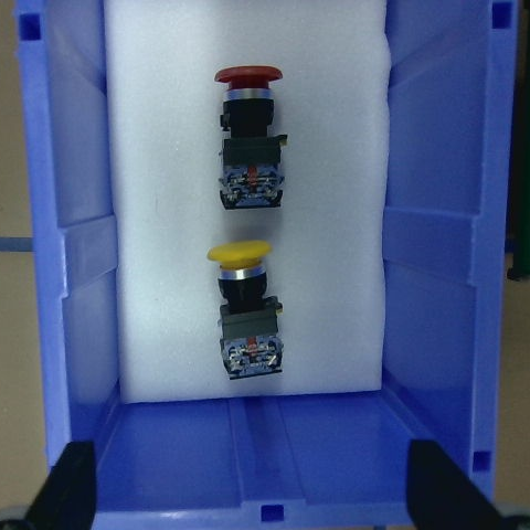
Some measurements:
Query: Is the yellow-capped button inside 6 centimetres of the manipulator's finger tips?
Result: No.
